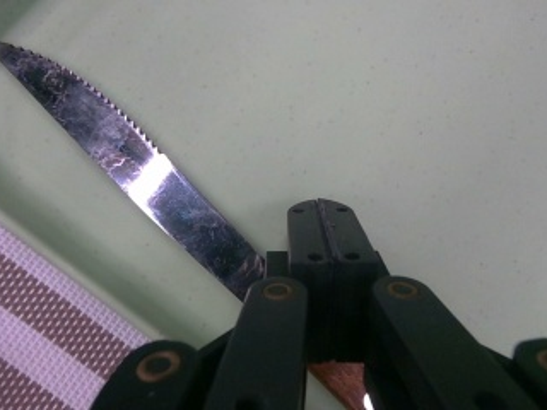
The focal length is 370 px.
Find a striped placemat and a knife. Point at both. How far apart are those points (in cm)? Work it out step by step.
Striped placemat: at (2, 315), depth ≈ 10.9 cm
Knife: at (125, 161), depth ≈ 11.6 cm
Difference in the image plane ≈ 5.7 cm
Depth difference = 11.6 - 10.9 = 0.7 cm
Straight-line distance = √(difference in the image plane² + depth difference²) = √(5.7² + 0.7²) = 5.7 cm
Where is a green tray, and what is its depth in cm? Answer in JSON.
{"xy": [479, 128], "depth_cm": 12.7}
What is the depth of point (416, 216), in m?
0.122
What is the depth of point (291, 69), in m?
0.123
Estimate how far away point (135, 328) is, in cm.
11.1
